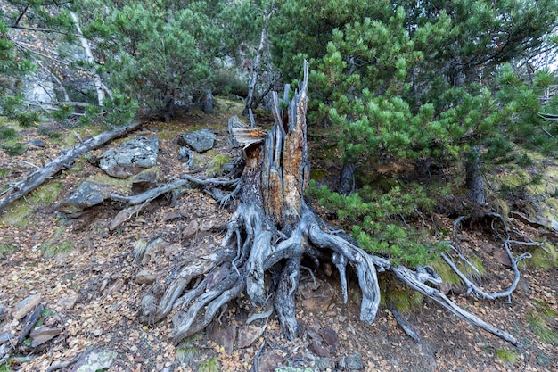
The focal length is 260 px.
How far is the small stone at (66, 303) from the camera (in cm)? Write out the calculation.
Endpoints: (58, 302), (76, 302)
Physical size ≈ 26.7 cm
Apparent size = 76 − 58 = 18 px
Distance = focal length × physical size / apparent size = 260 × 26.7 / 18 = 385.7 cm
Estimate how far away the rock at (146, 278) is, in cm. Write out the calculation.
Endpoints: (134, 277), (156, 277)
Physical size ≈ 34.1 cm
Apparent size = 156 − 134 = 22 px
Distance = focal length × physical size / apparent size = 260 × 34.1 / 22 = 403.0 cm
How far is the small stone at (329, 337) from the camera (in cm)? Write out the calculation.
Endpoints: (321, 329), (337, 345)
Physical size ≈ 34.2 cm
Apparent size = √((337 − 321)² + (345 − 329)²) = 23 px
Distance = focal length × physical size / apparent size = 260 × 34.2 / 23 = 386.6 cm
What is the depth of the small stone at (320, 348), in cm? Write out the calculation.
Endpoints: (310, 343), (330, 356)
Physical size ≈ 34.3 cm
Apparent size = √((330 − 310)² + (356 − 343)²) = 24 px
Distance = focal length × physical size / apparent size = 260 × 34.3 / 24 = 371.6 cm
